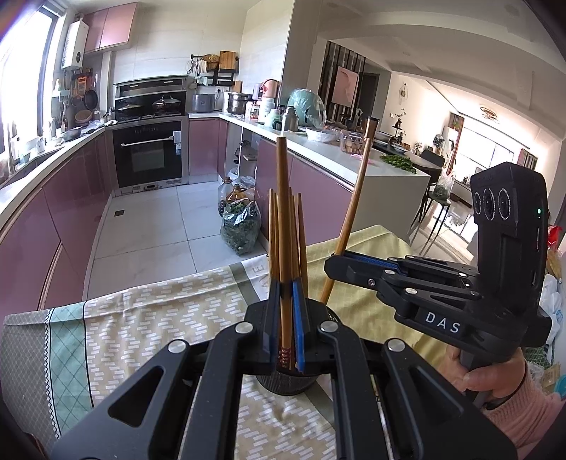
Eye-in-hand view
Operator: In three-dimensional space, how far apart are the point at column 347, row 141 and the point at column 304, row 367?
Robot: Around 1.00 m, point to point.
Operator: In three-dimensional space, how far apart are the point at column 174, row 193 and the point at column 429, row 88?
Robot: Around 6.15 m, point to point.
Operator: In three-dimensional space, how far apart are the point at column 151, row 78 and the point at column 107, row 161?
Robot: Around 1.08 m, point to point.
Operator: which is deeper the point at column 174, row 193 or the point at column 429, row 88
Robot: It would be the point at column 429, row 88.
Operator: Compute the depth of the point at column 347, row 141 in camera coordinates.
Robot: Estimated at 0.91 m.
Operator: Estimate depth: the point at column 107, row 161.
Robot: I'd estimate 1.58 m.
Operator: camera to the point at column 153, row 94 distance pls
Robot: Roughly 1.73 m from the viewpoint.
